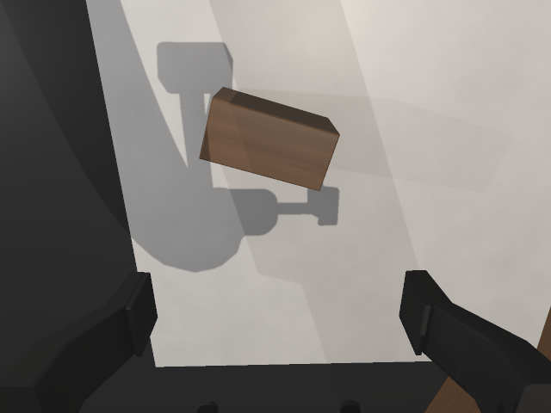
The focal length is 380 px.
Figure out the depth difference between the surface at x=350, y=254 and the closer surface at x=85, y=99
approximately 52 mm
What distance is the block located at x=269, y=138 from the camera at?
approximately 230 mm
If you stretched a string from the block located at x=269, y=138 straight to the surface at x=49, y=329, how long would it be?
approximately 287 mm
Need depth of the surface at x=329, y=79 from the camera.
approximately 270 mm
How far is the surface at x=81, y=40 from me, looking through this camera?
approximately 259 mm
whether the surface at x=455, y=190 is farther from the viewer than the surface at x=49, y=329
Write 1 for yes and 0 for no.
0
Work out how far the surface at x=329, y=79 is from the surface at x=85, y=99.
approximately 174 mm
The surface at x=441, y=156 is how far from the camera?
approximately 293 mm
